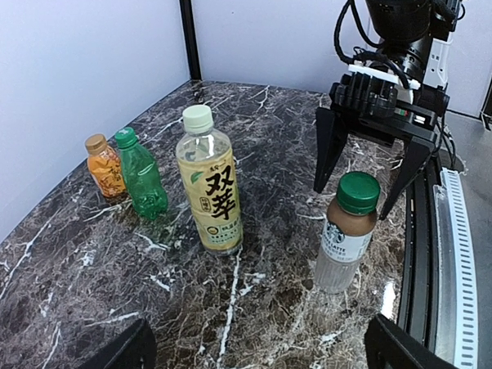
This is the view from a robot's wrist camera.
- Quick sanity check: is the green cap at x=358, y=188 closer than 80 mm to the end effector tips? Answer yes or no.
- No.
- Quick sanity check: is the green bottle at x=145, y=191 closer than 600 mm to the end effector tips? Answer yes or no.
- Yes.
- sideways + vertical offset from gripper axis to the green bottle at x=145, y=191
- 170 mm left, then 85 mm down.
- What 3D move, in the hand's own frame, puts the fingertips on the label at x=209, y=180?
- 52 mm left, then 28 mm down, then 210 mm forward.
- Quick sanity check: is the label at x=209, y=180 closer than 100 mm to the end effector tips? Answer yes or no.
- No.
